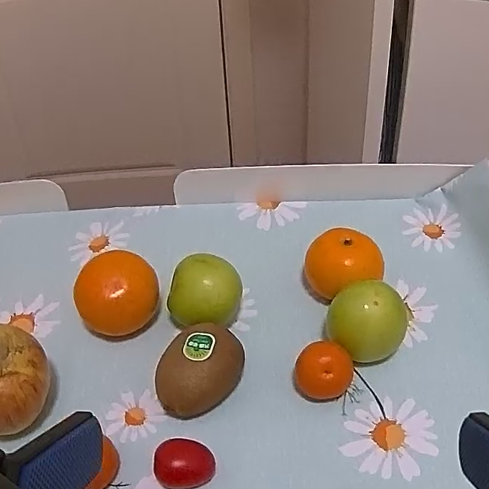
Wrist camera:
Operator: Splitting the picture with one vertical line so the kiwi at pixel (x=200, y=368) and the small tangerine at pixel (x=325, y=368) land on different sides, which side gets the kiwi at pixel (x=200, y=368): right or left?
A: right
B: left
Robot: B
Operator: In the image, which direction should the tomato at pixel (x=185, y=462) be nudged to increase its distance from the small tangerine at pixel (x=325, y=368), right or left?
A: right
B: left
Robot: B
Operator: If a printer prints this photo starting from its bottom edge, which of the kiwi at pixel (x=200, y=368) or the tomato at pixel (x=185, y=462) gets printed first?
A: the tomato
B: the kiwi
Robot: A
